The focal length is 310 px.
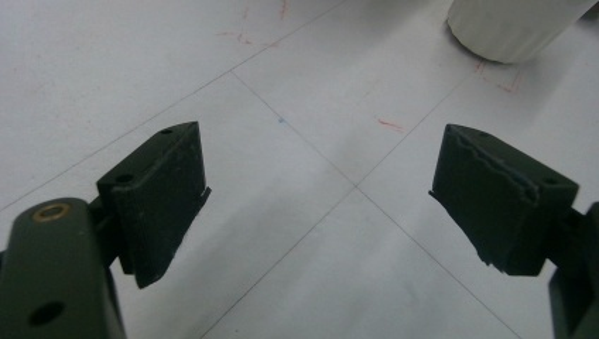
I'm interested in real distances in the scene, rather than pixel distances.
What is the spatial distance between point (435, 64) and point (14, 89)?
0.743ft

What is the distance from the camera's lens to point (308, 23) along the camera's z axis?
19.0 centimetres

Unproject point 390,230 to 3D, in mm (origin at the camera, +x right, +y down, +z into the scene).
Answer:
(41, 27, 137)

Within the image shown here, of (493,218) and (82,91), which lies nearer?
(493,218)

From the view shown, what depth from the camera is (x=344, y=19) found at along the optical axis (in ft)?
0.64

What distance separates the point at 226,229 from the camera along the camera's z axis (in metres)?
0.13

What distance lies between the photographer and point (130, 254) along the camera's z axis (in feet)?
0.23

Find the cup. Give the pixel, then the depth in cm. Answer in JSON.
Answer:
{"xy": [512, 24], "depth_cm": 16.1}

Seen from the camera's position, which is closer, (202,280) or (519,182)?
(519,182)

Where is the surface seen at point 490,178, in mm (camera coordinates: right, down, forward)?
(48, 2, 77)

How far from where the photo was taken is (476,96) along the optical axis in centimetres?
17.7

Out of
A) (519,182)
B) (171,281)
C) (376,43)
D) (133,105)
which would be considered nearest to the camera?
(519,182)

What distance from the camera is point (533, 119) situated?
0.17 meters

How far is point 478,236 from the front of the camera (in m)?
0.08

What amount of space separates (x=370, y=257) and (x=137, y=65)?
0.502 ft

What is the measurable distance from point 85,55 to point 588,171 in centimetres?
27.4

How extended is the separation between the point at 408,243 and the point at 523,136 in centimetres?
9.6

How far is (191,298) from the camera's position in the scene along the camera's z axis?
11.6 centimetres
